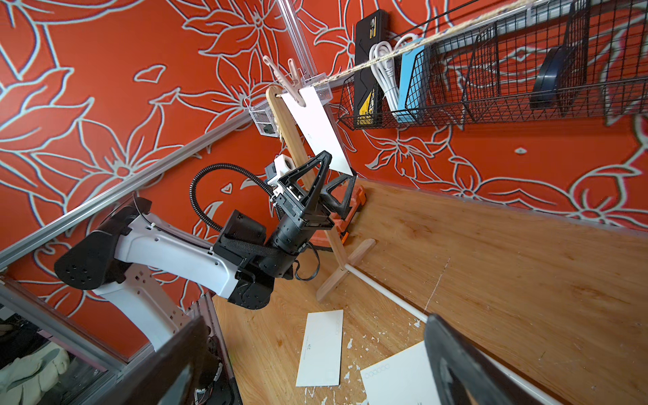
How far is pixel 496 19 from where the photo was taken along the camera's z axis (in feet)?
1.300

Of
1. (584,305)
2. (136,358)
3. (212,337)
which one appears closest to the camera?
(584,305)

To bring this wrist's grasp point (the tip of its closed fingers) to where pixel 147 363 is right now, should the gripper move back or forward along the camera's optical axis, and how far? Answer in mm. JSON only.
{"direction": "back", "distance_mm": 27}

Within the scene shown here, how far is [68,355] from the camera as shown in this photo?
2.188 ft

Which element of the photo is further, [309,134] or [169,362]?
[309,134]

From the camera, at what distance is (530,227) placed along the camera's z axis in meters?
0.502

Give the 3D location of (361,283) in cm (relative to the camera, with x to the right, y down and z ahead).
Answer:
(11.4, 20.2, 57.2)

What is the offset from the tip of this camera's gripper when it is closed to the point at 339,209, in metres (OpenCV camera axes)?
(0.038, -0.032, 0.302)

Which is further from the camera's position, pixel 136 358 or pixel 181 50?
pixel 136 358

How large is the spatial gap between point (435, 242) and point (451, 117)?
0.994 ft

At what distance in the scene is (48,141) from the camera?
550 millimetres

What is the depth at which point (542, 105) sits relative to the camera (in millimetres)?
341

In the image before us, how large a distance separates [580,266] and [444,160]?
0.353 m

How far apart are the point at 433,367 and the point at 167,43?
86.0cm

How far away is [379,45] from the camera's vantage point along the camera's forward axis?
504 mm

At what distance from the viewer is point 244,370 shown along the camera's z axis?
0.522 metres

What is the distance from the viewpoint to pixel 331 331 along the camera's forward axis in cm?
50.7

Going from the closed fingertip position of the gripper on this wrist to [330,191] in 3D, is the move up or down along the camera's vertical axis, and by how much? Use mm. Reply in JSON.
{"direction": "up", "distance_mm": 59}

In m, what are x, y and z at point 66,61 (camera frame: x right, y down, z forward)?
(-0.601, -0.303, 0.541)

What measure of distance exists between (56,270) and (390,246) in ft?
2.157

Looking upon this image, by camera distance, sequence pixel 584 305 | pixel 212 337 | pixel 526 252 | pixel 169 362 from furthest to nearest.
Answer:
pixel 212 337, pixel 526 252, pixel 584 305, pixel 169 362

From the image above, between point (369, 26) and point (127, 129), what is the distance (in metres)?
0.693

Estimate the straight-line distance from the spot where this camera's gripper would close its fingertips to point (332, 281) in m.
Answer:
0.533

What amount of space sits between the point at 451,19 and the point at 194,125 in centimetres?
72.0

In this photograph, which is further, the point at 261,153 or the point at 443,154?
the point at 261,153

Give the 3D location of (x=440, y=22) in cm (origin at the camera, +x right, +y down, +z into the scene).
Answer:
(26.6, -34.9, 48.5)

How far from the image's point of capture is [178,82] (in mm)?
670
